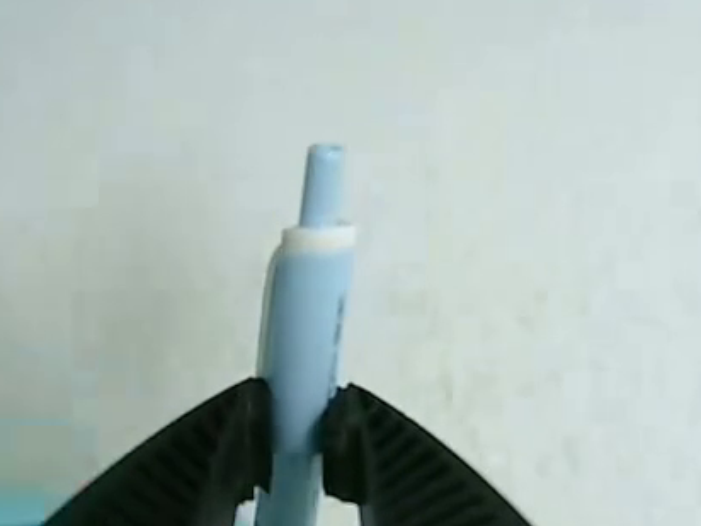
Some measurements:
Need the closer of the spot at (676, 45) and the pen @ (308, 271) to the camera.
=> pen @ (308, 271)
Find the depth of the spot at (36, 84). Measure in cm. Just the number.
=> 49.0
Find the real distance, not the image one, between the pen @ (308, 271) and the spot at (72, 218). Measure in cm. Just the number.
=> 34.1
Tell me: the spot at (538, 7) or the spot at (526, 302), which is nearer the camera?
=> spot at (526, 302)
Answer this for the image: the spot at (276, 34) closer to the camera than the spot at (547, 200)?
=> No.
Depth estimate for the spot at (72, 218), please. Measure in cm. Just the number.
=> 43.9
